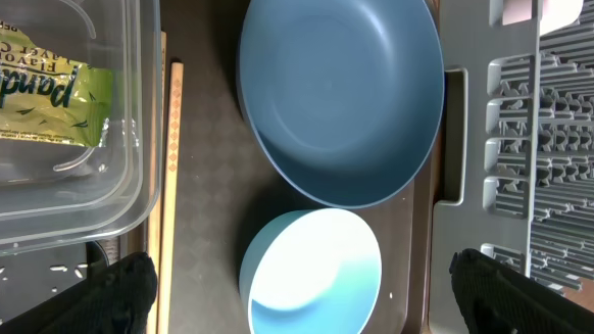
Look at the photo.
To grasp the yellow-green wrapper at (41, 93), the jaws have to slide left.
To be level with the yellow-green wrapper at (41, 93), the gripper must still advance 0.09 meters.
